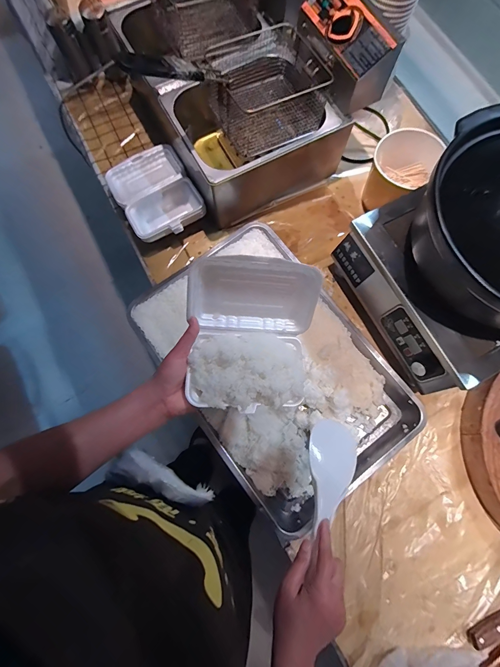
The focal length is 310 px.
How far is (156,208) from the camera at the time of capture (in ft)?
2.492

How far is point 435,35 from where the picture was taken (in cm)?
88.1

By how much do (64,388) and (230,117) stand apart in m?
1.346

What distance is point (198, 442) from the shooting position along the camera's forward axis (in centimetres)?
135.0

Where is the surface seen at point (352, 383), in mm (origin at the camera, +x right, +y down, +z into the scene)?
(216, 106, 663)

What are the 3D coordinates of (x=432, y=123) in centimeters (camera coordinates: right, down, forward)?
(51.9, -59.7, 89.2)

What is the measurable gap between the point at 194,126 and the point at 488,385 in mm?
868

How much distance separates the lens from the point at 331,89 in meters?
0.662

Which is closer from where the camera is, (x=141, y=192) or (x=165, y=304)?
(x=165, y=304)

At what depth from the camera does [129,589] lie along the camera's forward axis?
26.5cm

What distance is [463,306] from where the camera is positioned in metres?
0.545

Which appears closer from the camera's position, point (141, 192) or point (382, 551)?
point (382, 551)

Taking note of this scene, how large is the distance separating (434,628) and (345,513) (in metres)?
0.254

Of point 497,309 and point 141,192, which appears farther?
point 141,192

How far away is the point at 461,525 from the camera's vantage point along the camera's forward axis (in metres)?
0.633

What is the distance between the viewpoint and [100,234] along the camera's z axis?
150.6cm

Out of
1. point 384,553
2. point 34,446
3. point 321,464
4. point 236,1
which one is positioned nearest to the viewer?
point 34,446

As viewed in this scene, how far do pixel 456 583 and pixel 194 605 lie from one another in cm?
61.0

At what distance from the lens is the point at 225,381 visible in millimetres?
437

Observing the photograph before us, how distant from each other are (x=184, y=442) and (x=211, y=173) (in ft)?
3.563

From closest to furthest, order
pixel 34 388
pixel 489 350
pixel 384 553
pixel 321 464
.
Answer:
pixel 321 464, pixel 489 350, pixel 384 553, pixel 34 388

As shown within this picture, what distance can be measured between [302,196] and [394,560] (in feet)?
2.722

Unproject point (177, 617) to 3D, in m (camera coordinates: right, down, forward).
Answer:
(-0.063, 0.245, 0.271)
